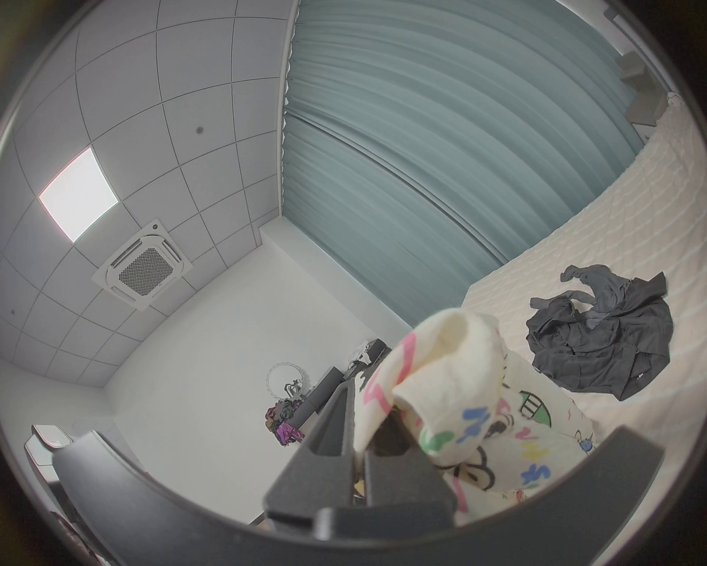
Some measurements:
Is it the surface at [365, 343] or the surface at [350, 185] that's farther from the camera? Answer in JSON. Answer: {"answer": "surface at [365, 343]"}
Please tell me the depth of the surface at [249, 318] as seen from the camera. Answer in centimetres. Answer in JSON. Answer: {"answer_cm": 243}
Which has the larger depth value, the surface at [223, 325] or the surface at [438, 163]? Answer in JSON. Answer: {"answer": "surface at [223, 325]"}
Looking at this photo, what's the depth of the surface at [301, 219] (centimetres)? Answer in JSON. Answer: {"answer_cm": 266}
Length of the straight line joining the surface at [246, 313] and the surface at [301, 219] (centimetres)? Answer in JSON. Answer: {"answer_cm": 156}
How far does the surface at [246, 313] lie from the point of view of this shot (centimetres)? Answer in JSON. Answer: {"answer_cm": 245}
